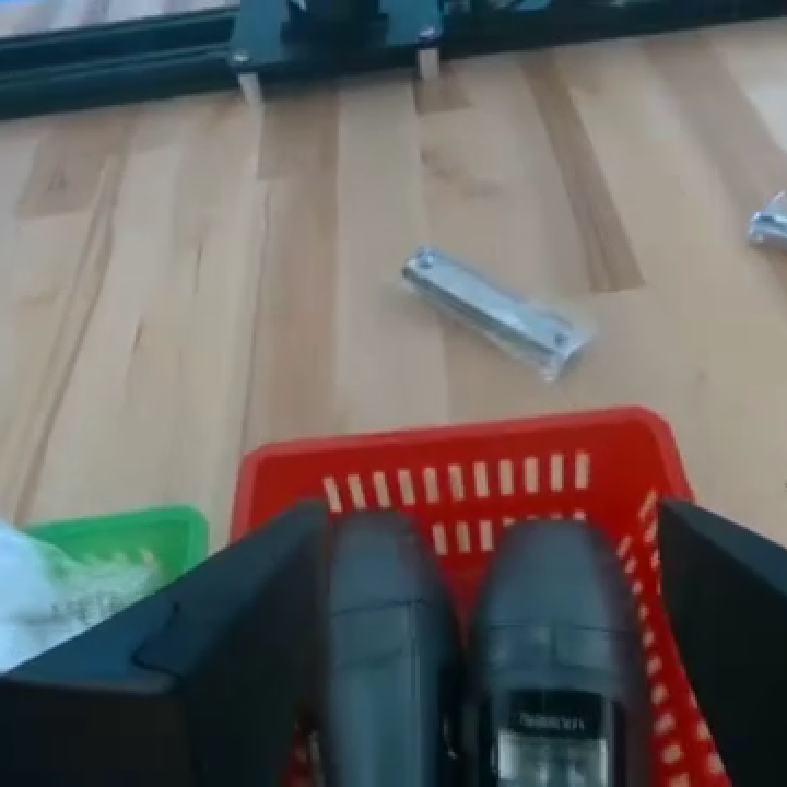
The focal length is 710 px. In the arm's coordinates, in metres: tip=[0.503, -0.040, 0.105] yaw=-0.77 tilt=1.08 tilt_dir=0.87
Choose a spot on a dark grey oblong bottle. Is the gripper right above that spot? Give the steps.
Dark grey oblong bottle: pixel (558, 685)
Spot straight below the gripper: (524, 685)
Offset right in the image ≈ 0.008 m
Offset up in the image ≈ -0.001 m
Image right, in the arm's axes = (cos(yaw), sin(yaw)) = (cos(-0.77), sin(-0.77)) = (0.718, -0.696)
Image up, in the arm's axes = (-sin(yaw), cos(yaw)) = (0.696, 0.718)
Move = offset right × image right + offset up × image up = 0.008 × (0.718, -0.696) + (-0.001) × (0.696, 0.718) = (0.005, -0.006) m
Target = tip + move = (0.503, -0.040) + (0.005, -0.006) = (0.508, -0.046) m
Distance to move = √(0.005² + (-0.006)²) = 0.008 m
Lined up (within 0.02 m)? 0.008 < 0.02, so yes
